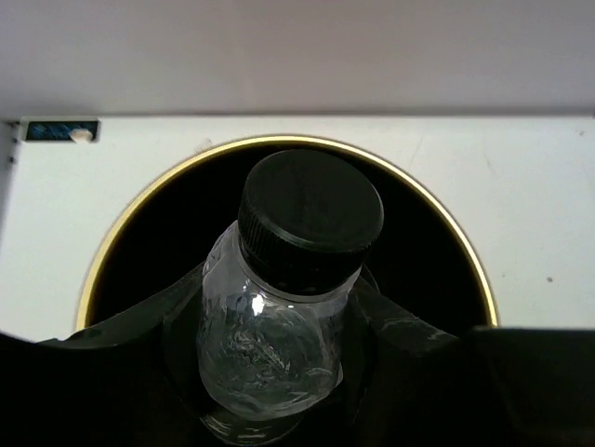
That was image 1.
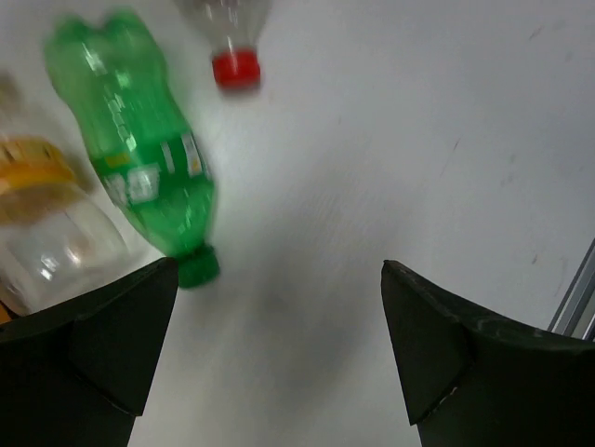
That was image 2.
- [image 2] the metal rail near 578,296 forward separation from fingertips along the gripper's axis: 2.8 inches.
